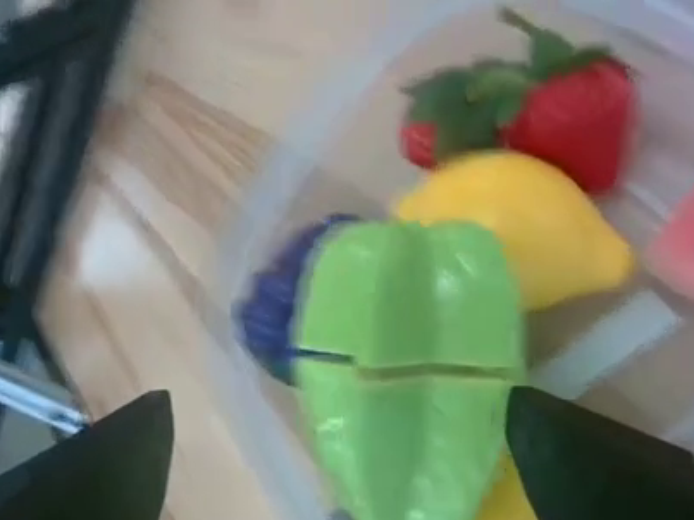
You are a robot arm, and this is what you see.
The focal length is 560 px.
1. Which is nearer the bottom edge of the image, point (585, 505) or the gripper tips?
Point (585, 505).
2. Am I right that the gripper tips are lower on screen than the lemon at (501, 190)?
Yes.
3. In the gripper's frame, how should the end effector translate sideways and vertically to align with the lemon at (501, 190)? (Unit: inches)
Right: 1.7 in / up: 1.4 in.
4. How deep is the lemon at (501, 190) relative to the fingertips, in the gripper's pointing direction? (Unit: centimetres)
4.8 cm.
